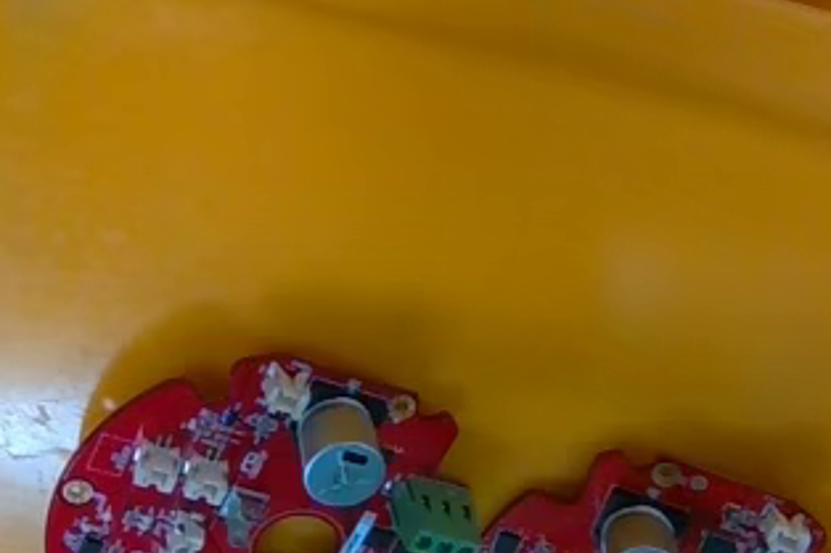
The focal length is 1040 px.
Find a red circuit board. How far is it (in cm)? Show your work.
Location: (101, 533)
Endpoints: (47, 510), (393, 530)
Span in the image = sqrt((393 - 47)^2 + (530 - 510)^2) = 347 px
Physical span: about 7.5 cm
Distance = focal length * physical span / span in the image = 1040 * 7.5 / 347 = 22.5 cm
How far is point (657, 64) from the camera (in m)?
0.13
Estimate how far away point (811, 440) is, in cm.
22.7
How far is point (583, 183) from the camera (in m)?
0.21
